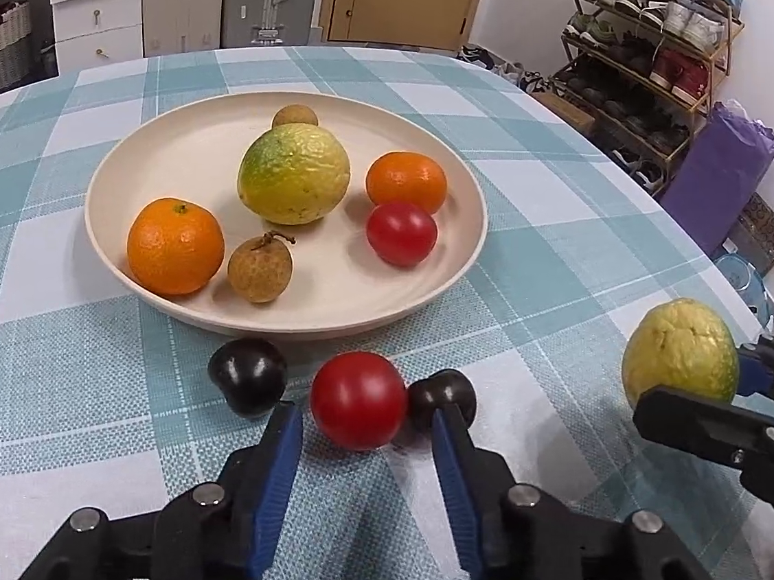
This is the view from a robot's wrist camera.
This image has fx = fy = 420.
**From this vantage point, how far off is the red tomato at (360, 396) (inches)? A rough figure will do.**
About 6 inches.

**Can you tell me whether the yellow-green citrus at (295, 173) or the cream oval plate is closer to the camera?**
The yellow-green citrus.

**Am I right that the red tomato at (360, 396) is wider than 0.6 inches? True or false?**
True.

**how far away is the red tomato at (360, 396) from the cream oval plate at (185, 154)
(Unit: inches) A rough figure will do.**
About 9 inches.

